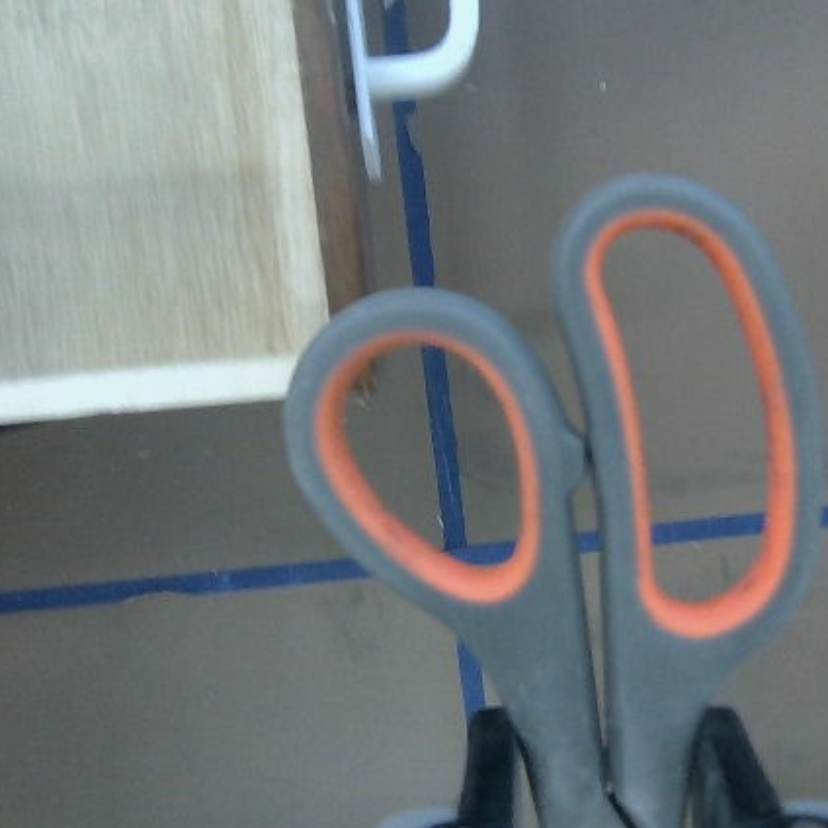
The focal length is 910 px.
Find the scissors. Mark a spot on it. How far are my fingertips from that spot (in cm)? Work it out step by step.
Where the fingertips would meet: pixel (604, 761), depth ≈ 16.0 cm
Scissors: pixel (608, 801), depth ≈ 14.8 cm
Forward = object depth − fingertip depth = 14.8 − 16.0 = -1.2 cm
Right of the fingertips ≈ 0.0 cm
Down from the fingertips ≈ 0.2 cm
Straight-line distance = √(forward² + right² + down²) = √((-1.2)² + 0.0² + 0.2²) = 1.2 cm
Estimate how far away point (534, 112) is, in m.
0.382
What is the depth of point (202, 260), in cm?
26.7
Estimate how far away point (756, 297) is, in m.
0.146
